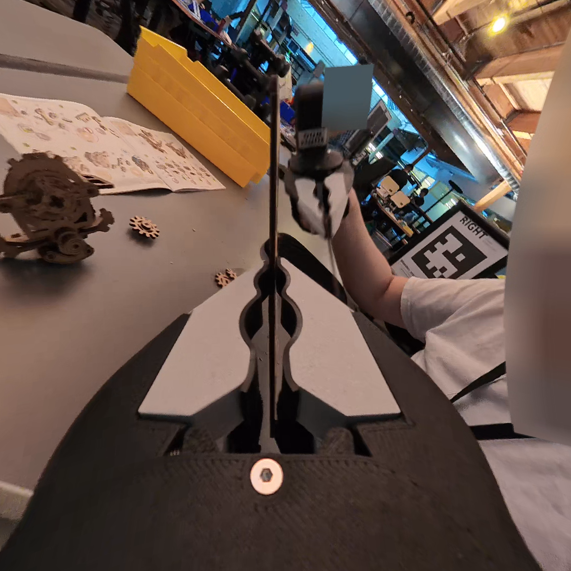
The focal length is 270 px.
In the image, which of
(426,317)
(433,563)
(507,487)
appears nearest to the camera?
(433,563)

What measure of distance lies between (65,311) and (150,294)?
0.213ft

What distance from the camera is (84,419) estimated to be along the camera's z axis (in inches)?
2.43

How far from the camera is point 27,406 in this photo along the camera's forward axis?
0.443 ft

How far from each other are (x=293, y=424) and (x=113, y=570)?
21.7 cm

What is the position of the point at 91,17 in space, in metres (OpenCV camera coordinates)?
(-2.238, -3.091, 3.076)

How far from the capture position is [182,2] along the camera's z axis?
3.372 metres

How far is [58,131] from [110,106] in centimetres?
17.1

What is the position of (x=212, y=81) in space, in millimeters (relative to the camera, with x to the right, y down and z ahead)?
(-171, -474, 632)

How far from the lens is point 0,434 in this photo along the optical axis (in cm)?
12.3

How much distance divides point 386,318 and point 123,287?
0.453 meters

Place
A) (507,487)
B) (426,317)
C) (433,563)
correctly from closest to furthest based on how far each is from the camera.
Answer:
1. (433,563)
2. (507,487)
3. (426,317)

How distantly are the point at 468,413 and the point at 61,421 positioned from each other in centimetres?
37.4

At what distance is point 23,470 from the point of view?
0.121 metres

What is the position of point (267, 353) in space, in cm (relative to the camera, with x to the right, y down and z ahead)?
(-1.9, 7.2, 28.8)

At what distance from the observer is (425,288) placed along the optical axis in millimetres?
476

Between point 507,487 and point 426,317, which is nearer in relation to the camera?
point 507,487

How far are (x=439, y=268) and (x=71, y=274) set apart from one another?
3.042 feet

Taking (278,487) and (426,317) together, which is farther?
(426,317)

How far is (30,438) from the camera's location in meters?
0.128

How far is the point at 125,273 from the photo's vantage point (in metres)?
0.231

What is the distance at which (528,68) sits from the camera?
3781 mm
